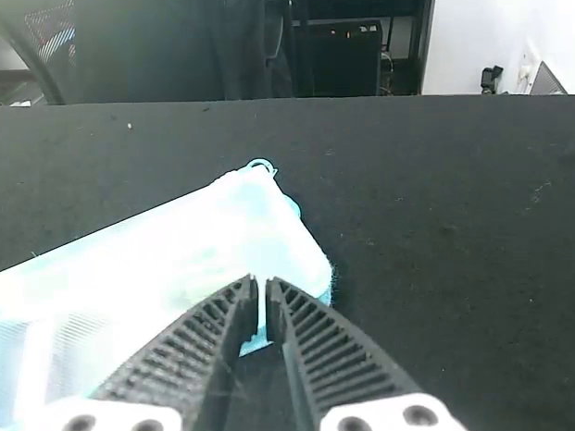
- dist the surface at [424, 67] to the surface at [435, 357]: 159 centimeters
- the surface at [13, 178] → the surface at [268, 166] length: 25 centimeters
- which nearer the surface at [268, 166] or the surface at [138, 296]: The surface at [138, 296]
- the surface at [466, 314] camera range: 24 centimeters
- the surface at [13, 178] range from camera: 41 centimeters
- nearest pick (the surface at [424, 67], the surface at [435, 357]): The surface at [435, 357]
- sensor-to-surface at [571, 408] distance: 20 centimeters
